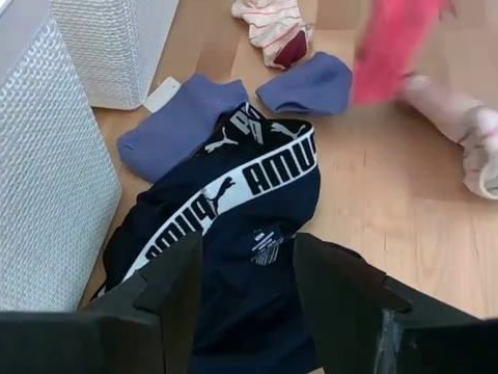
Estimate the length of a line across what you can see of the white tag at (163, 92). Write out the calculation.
Actual span ≈ 4.8 cm
Opposite edges: (148, 108), (175, 81)
Span in pixels = √((175 − 148)² + (108 − 81)²) = 38 px
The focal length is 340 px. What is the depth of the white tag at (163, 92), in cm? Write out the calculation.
Distance = focal length × actual span / span in pixels = 340 × 4.8 / 38 = 42.9 cm
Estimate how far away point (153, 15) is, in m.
0.367
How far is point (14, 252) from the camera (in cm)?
18.9
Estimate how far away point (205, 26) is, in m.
0.458
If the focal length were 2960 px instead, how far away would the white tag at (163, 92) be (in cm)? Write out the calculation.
Distance = focal length × actual span / span in pixels = 2960 × 4.8 / 38 = 373.9 cm
